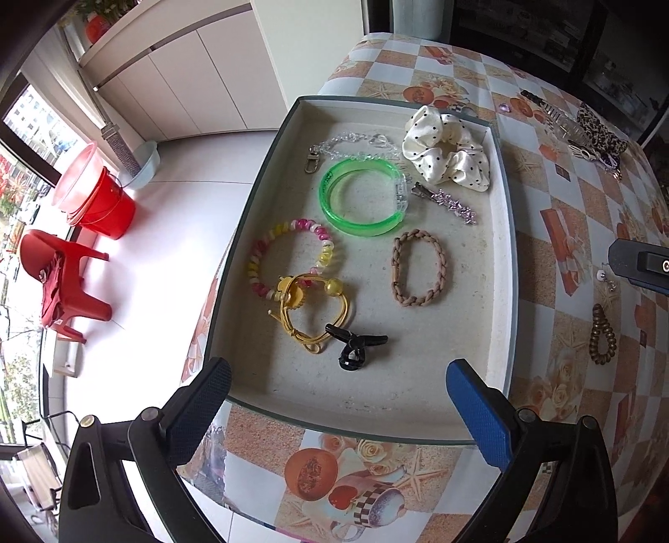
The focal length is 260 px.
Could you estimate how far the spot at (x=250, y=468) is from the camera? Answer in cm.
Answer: About 17.0 cm.
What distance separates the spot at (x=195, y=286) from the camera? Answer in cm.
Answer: About 86.9 cm.
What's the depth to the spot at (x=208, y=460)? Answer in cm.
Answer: About 17.4 cm.
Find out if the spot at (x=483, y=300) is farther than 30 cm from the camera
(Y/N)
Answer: N.
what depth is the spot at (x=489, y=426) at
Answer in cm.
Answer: About 6.5 cm.
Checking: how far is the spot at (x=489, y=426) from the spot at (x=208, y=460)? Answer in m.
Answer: About 0.231 m.
